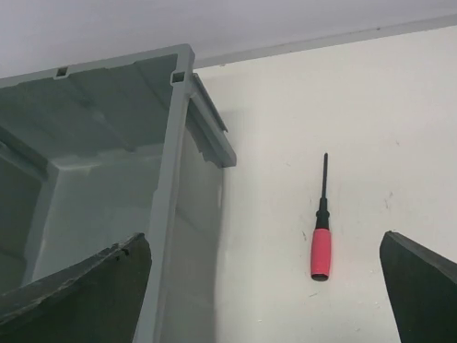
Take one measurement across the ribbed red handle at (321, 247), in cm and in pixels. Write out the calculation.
Actual size ≈ 5.5 cm
Opposite edges: (319, 278), (323, 229)
Apparent size = √((323 − 319)² + (278 − 229)²) = 49 px
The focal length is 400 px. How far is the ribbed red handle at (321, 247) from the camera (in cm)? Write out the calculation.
Depth = focal length × actual size / apparent size = 400 × 5.5 / 49 = 44.9 cm
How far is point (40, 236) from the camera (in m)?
0.529
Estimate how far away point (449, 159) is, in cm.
46.1
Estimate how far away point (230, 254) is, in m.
0.469
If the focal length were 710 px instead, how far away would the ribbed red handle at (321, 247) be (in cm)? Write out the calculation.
Depth = focal length × actual size / apparent size = 710 × 5.5 / 49 = 79.7 cm
